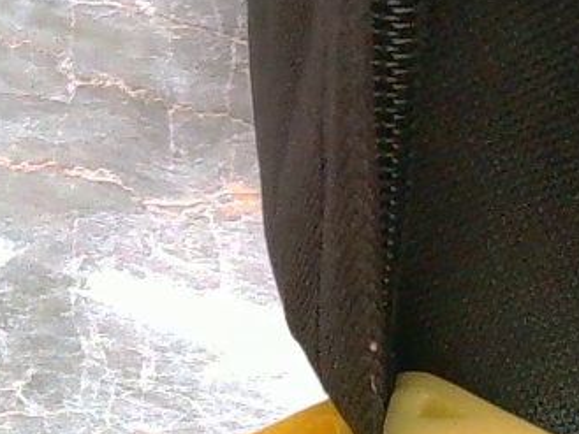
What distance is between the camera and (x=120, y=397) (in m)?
0.229

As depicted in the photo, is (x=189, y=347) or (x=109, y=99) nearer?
(x=109, y=99)

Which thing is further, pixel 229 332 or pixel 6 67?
pixel 229 332

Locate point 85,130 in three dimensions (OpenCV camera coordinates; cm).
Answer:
(-5.7, -2.5, 20.1)

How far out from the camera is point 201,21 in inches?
7.61

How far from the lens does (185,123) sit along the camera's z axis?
0.202 m

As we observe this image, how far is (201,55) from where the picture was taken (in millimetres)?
196

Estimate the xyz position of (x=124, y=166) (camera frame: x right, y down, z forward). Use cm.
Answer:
(-4.7, -1.5, 20.5)

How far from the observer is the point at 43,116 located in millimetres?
198

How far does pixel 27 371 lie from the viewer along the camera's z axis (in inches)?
8.77

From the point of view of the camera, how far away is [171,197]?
20.9cm

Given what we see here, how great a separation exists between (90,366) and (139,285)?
0.030 m

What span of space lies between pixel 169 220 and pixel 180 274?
1.8cm

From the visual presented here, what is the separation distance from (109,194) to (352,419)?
0.476ft

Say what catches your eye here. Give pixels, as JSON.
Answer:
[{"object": "zip teeth", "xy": [402, 0]}]

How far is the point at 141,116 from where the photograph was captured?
0.201m

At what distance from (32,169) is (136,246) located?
36 mm

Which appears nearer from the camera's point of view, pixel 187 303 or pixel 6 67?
pixel 6 67
